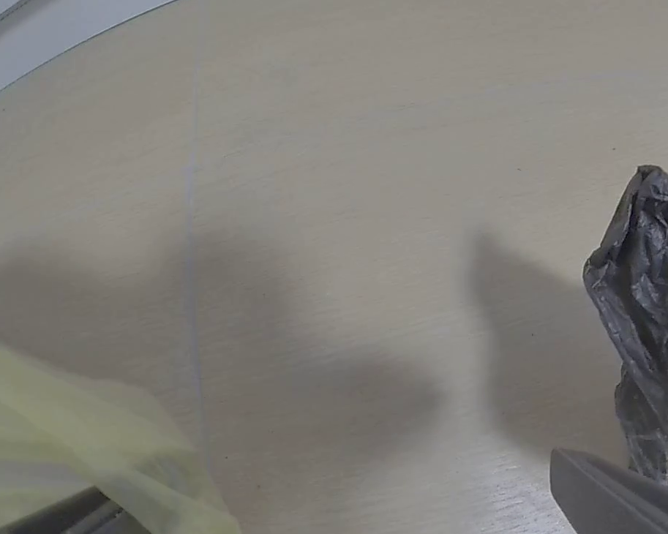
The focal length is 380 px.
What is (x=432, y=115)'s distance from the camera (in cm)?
23.1

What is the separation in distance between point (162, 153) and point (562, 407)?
0.299 metres

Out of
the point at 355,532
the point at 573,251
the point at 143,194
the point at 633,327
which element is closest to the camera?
the point at 633,327

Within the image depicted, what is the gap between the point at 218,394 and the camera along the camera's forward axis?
19.2cm

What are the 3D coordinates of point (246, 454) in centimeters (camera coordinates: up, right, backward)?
(-9.4, -4.5, -17.8)

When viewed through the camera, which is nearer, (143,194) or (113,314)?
(113,314)

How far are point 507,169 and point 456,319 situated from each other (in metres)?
0.097

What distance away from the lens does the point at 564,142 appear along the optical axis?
20.7cm

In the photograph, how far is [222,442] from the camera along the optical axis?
7.16 inches

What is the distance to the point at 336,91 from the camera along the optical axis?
254mm

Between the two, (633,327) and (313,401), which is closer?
(633,327)

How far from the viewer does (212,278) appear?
217 millimetres

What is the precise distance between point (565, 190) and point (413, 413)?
0.499 ft

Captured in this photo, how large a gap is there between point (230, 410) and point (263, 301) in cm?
6.0

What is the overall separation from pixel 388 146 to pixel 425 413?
0.156 metres

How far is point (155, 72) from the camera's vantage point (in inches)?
12.10

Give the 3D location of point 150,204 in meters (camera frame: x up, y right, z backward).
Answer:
(0.043, -0.127, -0.248)

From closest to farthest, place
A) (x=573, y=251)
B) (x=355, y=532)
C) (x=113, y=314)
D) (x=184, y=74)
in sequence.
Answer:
(x=355, y=532), (x=573, y=251), (x=113, y=314), (x=184, y=74)

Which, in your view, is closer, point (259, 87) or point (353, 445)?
point (353, 445)

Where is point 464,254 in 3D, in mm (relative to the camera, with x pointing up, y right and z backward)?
(7, 69, -193)

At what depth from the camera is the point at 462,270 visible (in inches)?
7.51

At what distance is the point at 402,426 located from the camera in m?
0.169

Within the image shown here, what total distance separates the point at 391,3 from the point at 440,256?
0.788ft
